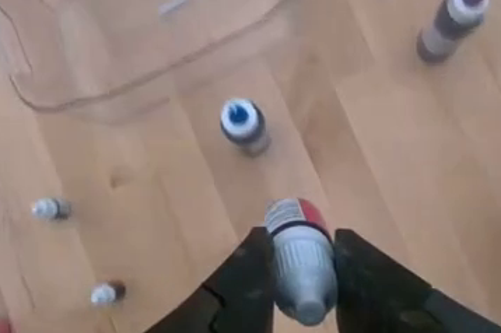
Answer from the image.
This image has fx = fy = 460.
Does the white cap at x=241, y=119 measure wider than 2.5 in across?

No

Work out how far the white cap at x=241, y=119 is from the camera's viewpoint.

0.354 m

